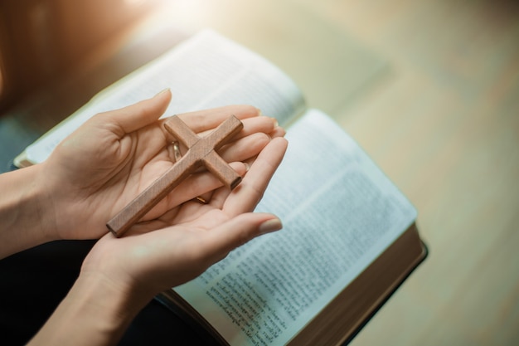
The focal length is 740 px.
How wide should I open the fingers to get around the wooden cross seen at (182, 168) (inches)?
Maybe 2.4 in.
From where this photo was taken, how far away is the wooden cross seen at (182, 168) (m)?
Approximately 0.498 m.
